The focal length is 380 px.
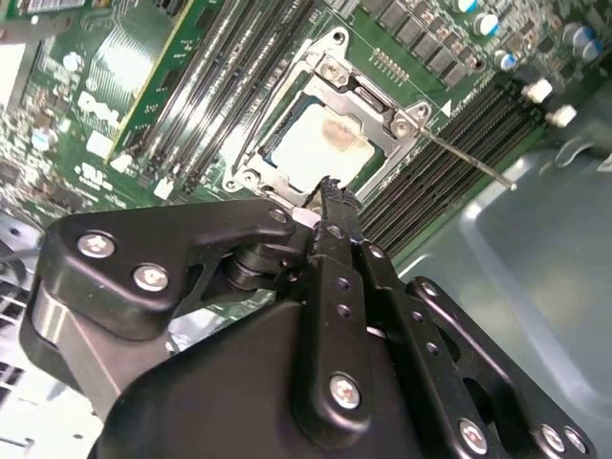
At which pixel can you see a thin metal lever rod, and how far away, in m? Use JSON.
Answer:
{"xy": [472, 163], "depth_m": 0.207}

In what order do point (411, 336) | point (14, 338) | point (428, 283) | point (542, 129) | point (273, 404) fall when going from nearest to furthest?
point (273, 404)
point (411, 336)
point (428, 283)
point (542, 129)
point (14, 338)

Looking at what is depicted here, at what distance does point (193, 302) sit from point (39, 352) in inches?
1.29

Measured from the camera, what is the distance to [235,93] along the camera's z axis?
7.23 inches

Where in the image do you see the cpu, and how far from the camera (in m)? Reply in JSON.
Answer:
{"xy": [320, 143], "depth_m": 0.193}

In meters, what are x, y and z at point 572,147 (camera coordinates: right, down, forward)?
(0.131, -0.039, 0.183)

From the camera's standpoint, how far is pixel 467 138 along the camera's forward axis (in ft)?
0.654

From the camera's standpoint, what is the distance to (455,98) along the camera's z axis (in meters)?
0.189

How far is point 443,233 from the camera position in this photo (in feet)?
0.757

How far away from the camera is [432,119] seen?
19.5cm

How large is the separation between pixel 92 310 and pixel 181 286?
0.015 m

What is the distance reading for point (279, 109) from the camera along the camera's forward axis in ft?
0.616

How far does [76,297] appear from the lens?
65 mm

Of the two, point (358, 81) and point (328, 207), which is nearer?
point (328, 207)

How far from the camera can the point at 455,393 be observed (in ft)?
0.239

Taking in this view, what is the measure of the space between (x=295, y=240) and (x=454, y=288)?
0.405 ft

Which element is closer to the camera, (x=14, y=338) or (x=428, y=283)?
(x=428, y=283)

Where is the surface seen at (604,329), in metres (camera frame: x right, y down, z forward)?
(0.111, 0.038, 0.138)

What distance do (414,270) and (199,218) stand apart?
0.175m
